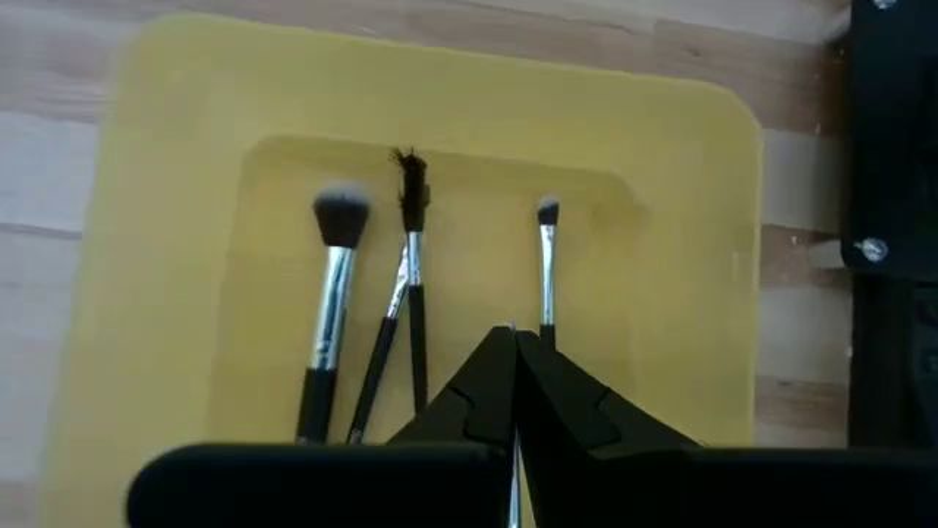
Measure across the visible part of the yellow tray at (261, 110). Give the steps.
Actual size ≈ 28.2 cm
Edge pixels: (80, 268), (755, 305)
Size in pixels = √((755 − 80)² + (305 − 268)²) = 676 px
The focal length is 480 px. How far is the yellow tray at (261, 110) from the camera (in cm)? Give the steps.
Depth = focal length × actual size / size in pixels = 480 × 28.2 / 676 = 20.0 cm
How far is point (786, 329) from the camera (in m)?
0.208
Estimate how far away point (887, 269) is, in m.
0.194
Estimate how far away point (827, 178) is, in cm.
21.4
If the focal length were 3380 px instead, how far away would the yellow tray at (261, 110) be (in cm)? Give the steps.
Depth = focal length × actual size / size in pixels = 3380 × 28.2 / 676 = 141.0 cm
